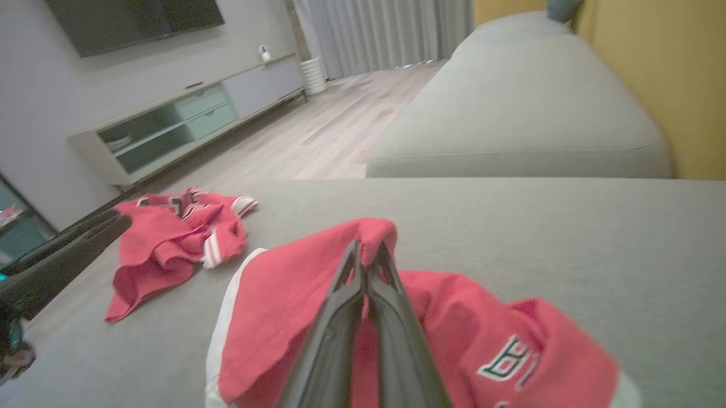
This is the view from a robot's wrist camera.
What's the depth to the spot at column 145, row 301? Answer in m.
Estimated at 0.354 meters.

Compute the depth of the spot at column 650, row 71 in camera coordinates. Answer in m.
Maybe 0.545 meters.

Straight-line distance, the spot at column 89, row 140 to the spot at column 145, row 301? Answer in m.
1.952 meters or so.

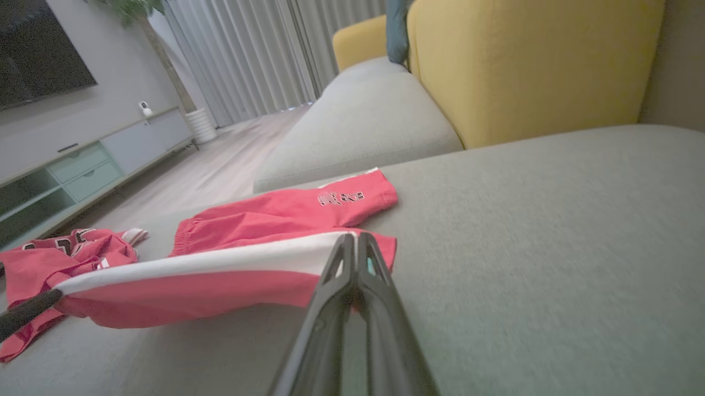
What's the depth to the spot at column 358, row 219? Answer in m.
Estimated at 0.322 meters.

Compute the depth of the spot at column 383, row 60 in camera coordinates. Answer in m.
Maybe 2.260 meters.

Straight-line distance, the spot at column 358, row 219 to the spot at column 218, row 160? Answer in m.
2.445 meters or so.

